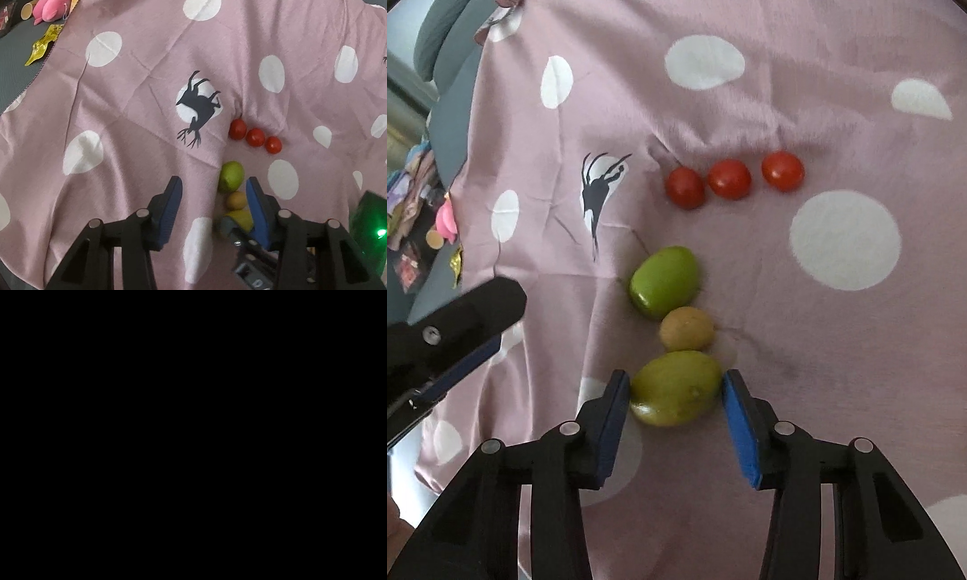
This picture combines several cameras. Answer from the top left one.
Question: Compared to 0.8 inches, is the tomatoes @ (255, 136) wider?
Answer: Yes.

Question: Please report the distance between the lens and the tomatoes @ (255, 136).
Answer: 251 millimeters.

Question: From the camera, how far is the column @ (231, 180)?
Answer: 189 millimeters.

